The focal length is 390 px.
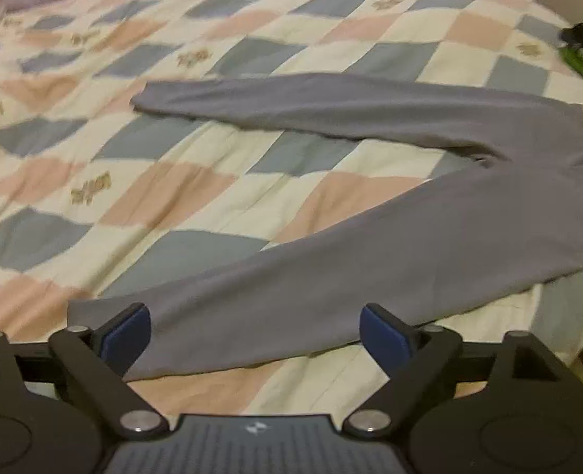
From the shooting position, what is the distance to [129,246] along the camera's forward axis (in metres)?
0.489

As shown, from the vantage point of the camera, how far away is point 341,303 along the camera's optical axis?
434mm

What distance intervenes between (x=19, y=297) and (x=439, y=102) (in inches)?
27.57

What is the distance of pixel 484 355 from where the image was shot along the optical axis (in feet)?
0.281

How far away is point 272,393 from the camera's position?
388 mm

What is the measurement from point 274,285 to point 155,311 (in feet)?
0.459

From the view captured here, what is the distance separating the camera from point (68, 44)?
2.510 feet

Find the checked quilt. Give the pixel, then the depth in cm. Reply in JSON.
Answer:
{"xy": [54, 174], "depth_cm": 57.0}

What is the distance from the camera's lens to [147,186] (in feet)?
1.770

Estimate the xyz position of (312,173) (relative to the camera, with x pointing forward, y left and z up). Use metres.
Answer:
(0.547, -0.030, 0.089)

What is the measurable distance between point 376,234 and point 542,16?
0.879 metres

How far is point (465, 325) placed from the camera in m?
0.421

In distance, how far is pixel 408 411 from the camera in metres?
0.066

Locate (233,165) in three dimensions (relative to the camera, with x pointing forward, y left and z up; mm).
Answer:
(570, 85, 106)

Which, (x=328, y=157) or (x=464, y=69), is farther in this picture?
(x=464, y=69)

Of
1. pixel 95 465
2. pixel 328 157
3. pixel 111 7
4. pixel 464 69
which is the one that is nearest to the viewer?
pixel 95 465

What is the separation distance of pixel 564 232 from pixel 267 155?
0.461m

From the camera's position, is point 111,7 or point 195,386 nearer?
point 195,386
